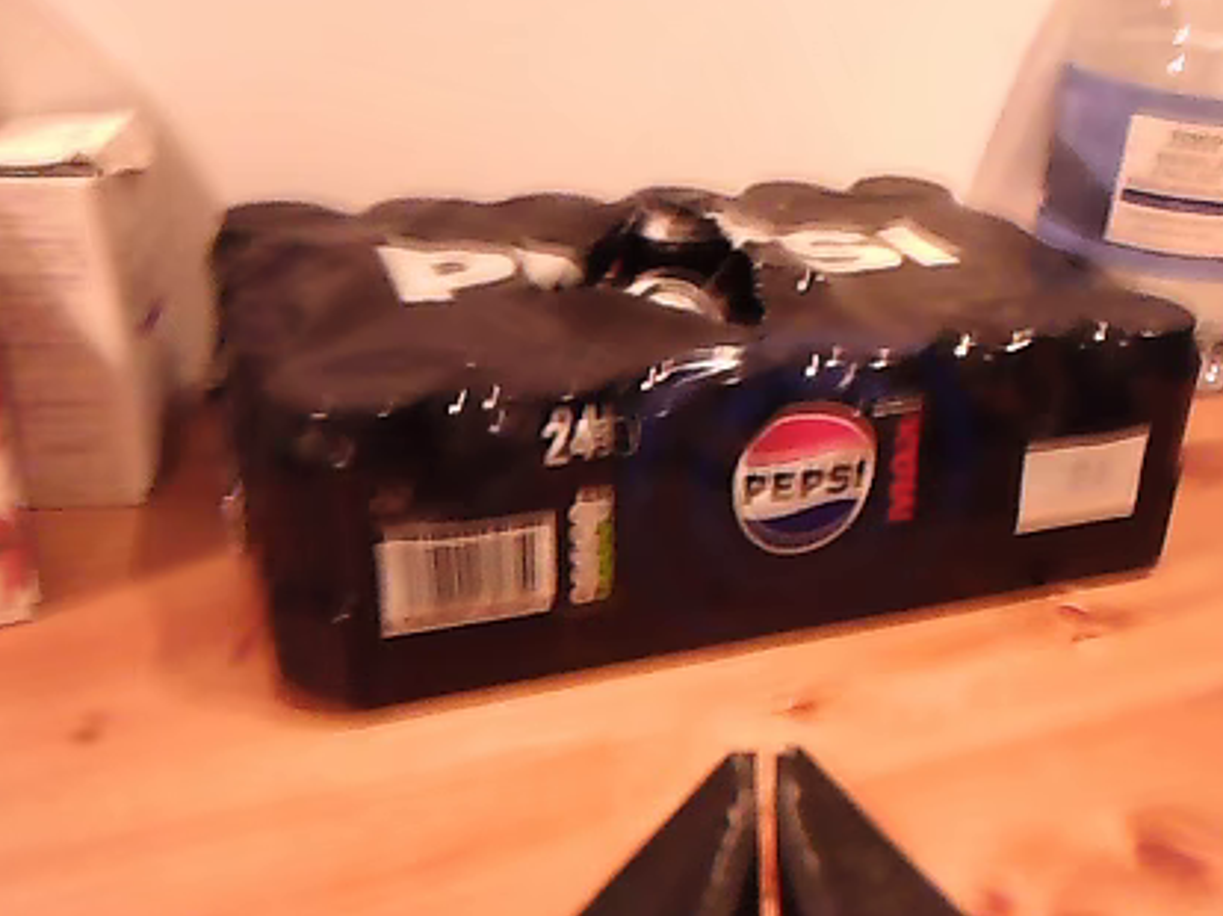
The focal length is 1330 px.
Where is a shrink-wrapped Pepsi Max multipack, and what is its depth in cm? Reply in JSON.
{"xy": [704, 441], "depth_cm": 48.8}
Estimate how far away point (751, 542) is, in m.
0.513
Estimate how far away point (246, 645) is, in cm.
52.0
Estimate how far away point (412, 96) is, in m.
0.676
